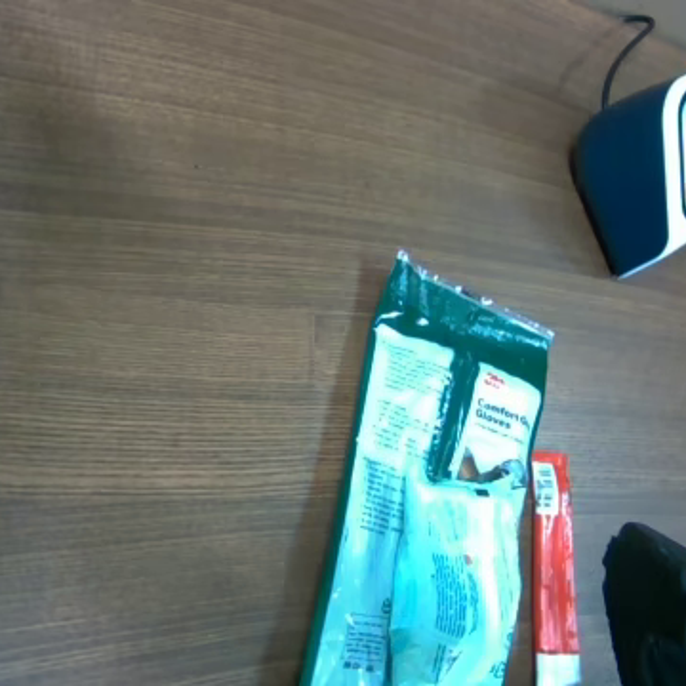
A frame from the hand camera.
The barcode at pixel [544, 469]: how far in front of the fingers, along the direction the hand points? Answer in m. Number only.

0.252

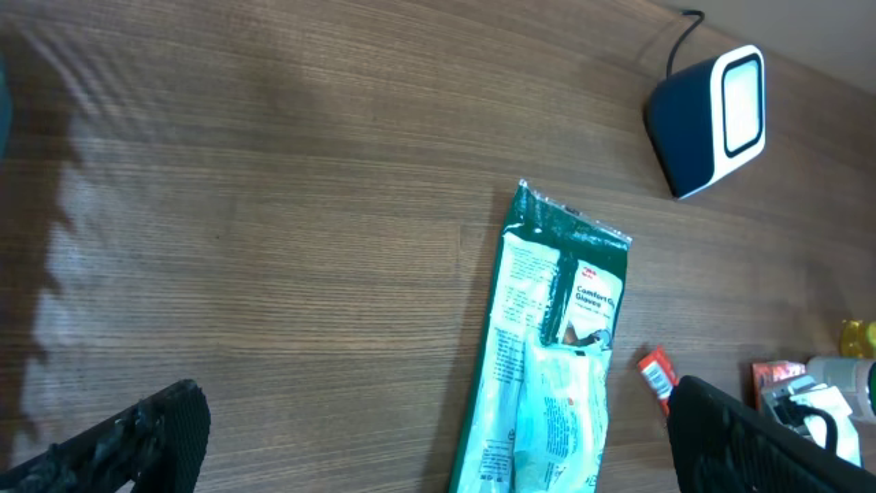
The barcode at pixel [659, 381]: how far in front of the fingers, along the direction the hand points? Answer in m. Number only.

0.242

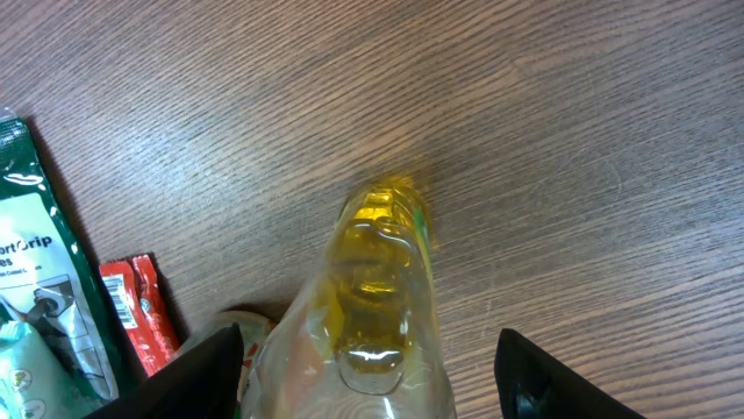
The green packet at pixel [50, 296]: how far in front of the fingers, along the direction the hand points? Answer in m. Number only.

0.101

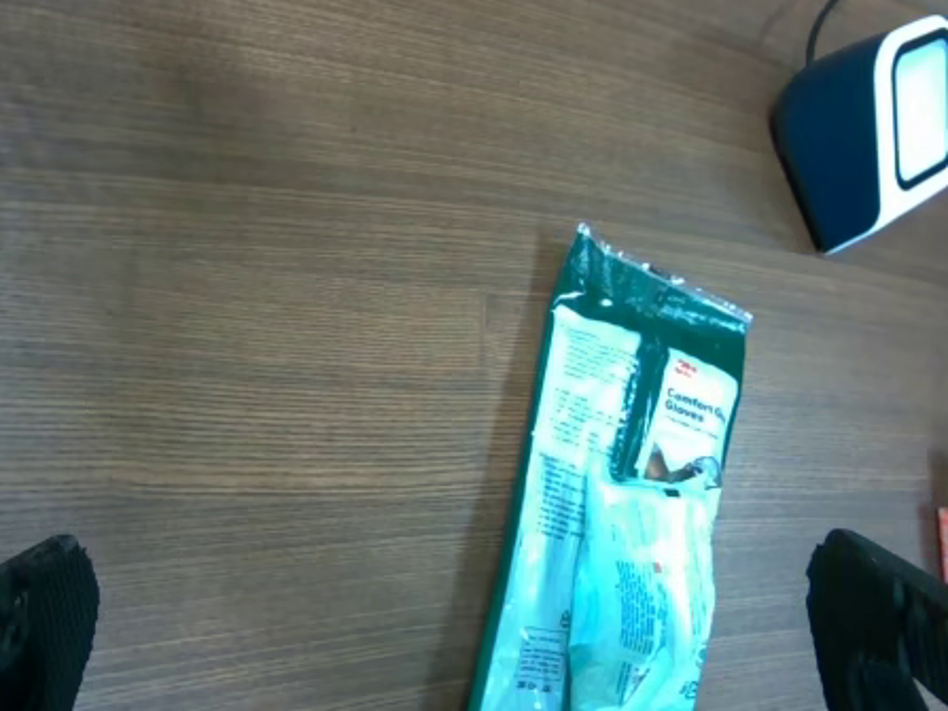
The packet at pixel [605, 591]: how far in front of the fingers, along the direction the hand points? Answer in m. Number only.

0.161

